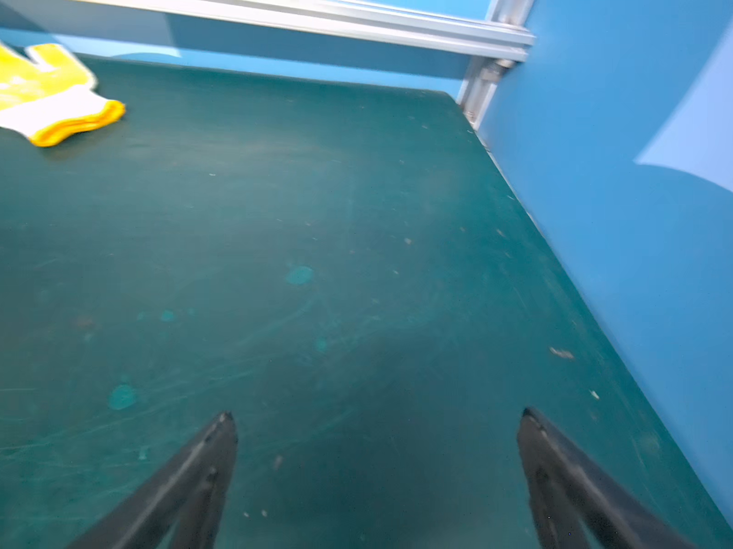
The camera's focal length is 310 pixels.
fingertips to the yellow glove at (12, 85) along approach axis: 26.8cm
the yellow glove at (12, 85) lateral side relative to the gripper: left
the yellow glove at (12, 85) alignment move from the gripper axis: 34.6cm to the left, then 10.2cm up
